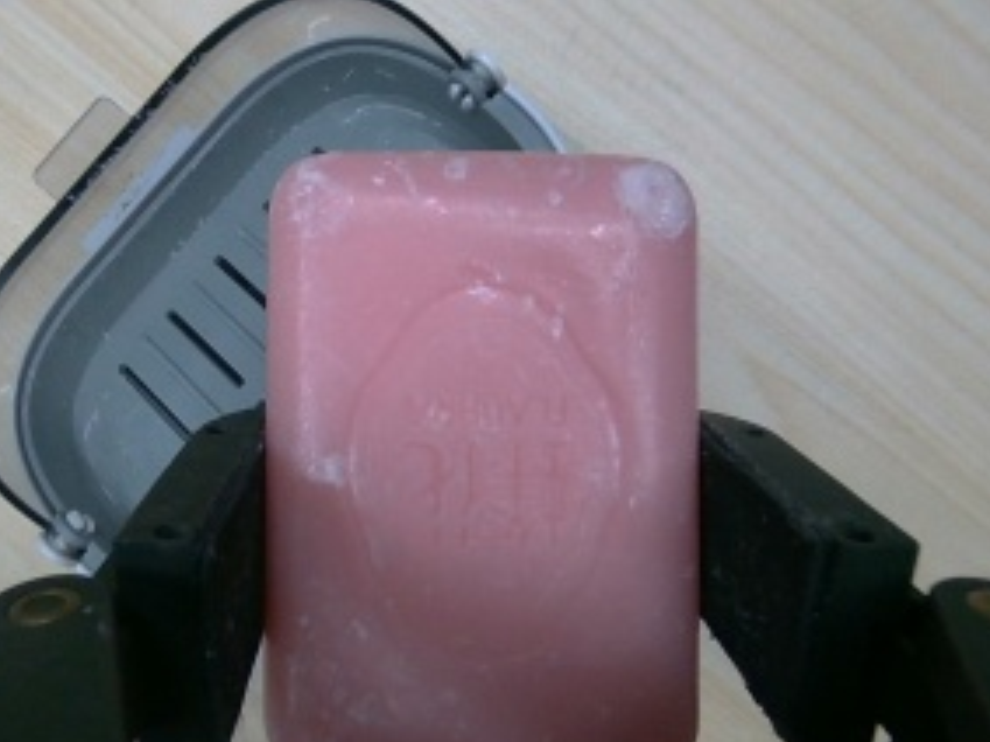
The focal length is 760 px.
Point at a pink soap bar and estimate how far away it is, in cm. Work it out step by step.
Pixel: (481, 274)
Opposite edges: (267, 470), (694, 470)
Span in the image = 694 - 267 = 427 px
Actual span ≈ 4.7 cm
Depth = focal length · actual span / span in the image = 760 · 4.7 / 427 = 8.4 cm
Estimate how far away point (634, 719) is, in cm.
8.2
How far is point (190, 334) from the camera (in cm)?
17.8
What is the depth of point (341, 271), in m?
0.081
